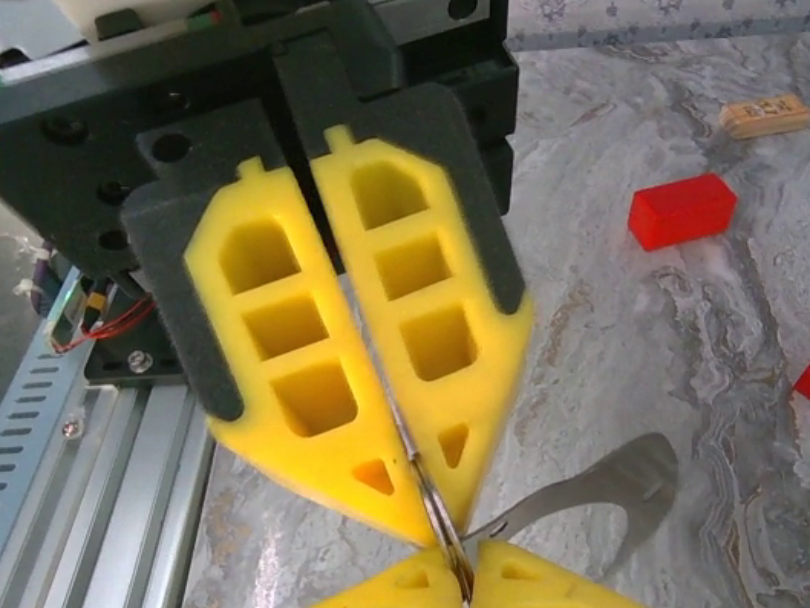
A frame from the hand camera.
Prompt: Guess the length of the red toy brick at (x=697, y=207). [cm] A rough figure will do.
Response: 7cm

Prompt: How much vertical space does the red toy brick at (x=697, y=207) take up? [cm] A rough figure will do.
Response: 3cm

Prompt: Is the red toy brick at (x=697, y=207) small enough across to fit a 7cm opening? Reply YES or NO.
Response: YES

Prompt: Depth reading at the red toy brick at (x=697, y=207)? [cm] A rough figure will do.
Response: 38cm

